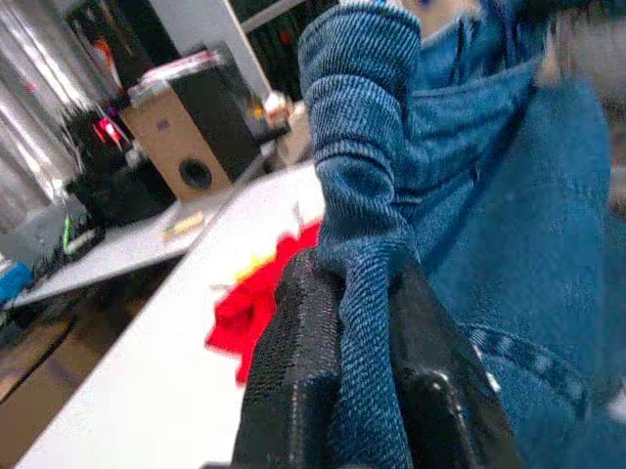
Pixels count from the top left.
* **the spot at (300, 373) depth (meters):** 0.06
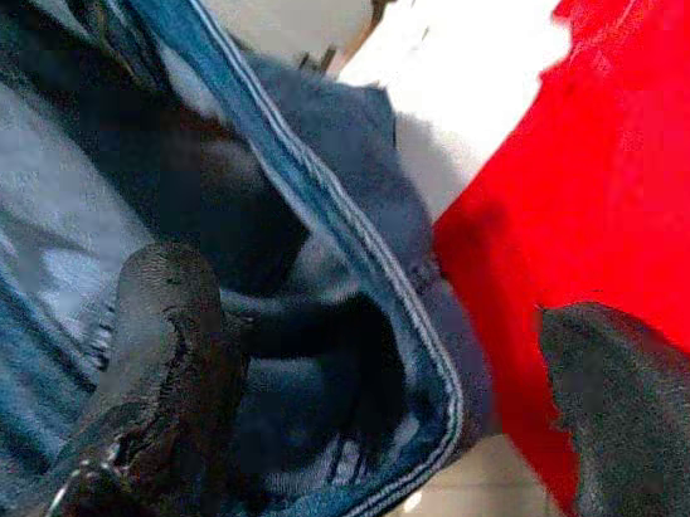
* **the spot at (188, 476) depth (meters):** 0.06
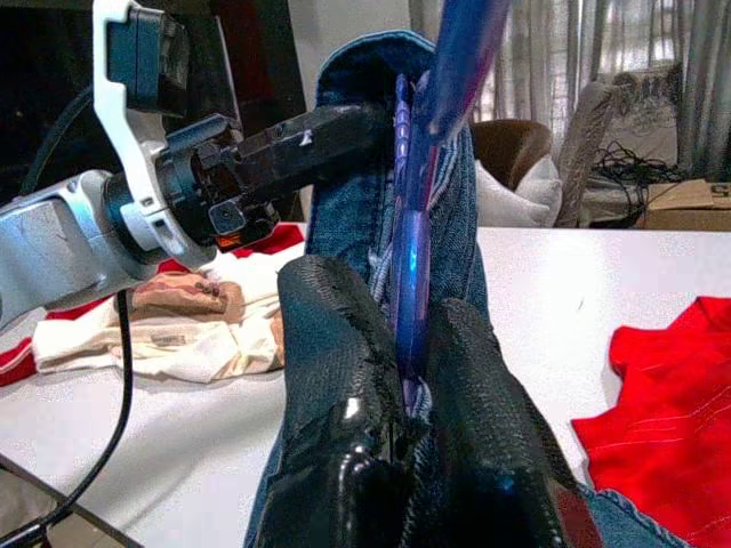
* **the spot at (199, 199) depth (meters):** 0.21
